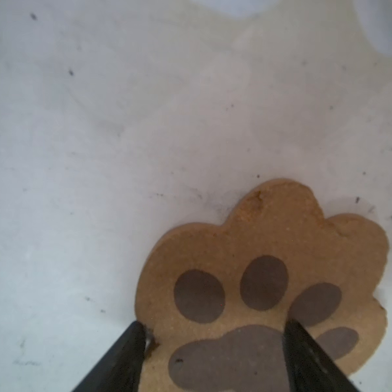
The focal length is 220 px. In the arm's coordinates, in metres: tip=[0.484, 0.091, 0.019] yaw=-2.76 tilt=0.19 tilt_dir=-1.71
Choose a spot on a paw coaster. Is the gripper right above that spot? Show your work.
Paw coaster: pixel (267, 237)
Where the gripper would land: (212, 333)
Error right in the image ≈ 0.021 m
Error up in the image ≈ 0.041 m
Image right, in the arm's axes = (cos(yaw), sin(yaw)) = (cos(-2.76), sin(-2.76)) = (-0.928, -0.372)
Image up, in the arm's axes = (-sin(yaw), cos(yaw)) = (0.372, -0.928)
Move = error right × image right + error up × image up = 0.021 × (-0.928, -0.372) + 0.041 × (0.372, -0.928) = (-0.004, -0.046) m
Target = tip + move = (0.484, 0.091) + (-0.004, -0.046) = (0.480, 0.045) m
Length of the move = √((-0.004)² + (-0.046)²) = 0.046 m
Lined up (within 0.02 m)? 0.046 ≥ 0.02, so no
